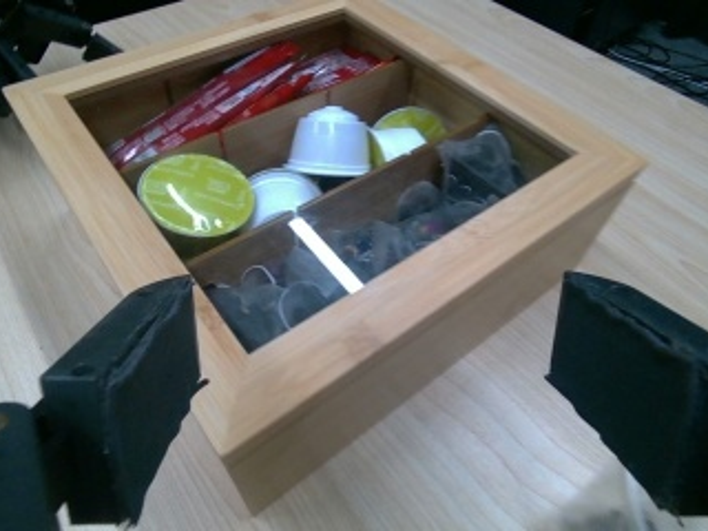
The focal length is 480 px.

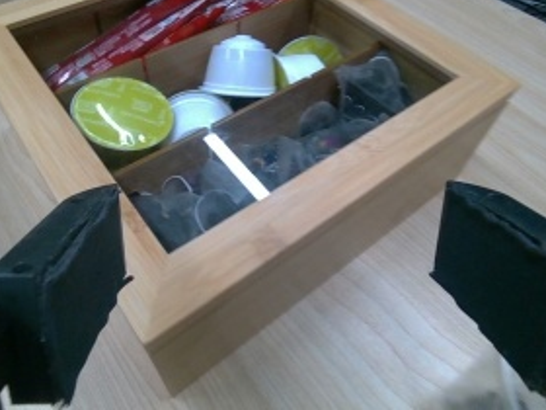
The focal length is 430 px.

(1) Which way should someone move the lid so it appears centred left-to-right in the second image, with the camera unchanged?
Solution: right
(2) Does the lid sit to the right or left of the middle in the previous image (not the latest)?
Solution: left
